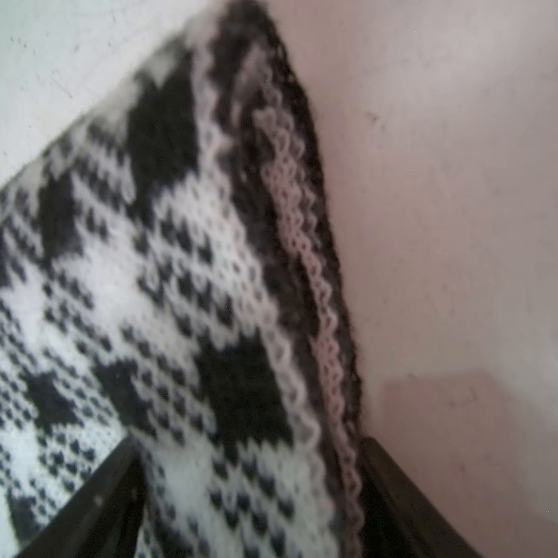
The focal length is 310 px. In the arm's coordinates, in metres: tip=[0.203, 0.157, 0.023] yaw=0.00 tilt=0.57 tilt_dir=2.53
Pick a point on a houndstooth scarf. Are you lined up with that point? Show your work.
Houndstooth scarf: pixel (66, 291)
Spot straight below the gripper: (257, 457)
Error right in the picture ≈ -0.039 m
Error up in the picture ≈ 0.050 m
Picture right, in the arm's axes = (cos(yaw), sin(yaw)) = (cos(0.00), sin(0.00)) = (1.000, 0.000)
Picture up, in the arm's axes = (-sin(yaw), cos(yaw)) = (0.000, 1.000)
Move = error right * picture right + error up * picture up = -0.039 * (1.000, 0.000) + 0.050 * (0.000, 1.000) = (-0.039, 0.050) m
Target = tip + move = (0.203, 0.157) + (-0.039, 0.050) = (0.164, 0.207) m
Distance to move = sqrt((-0.039)^2 + 0.050^2) = 0.063 m
Lined up (within 0.02 m)? 0.063 >= 0.02, so no
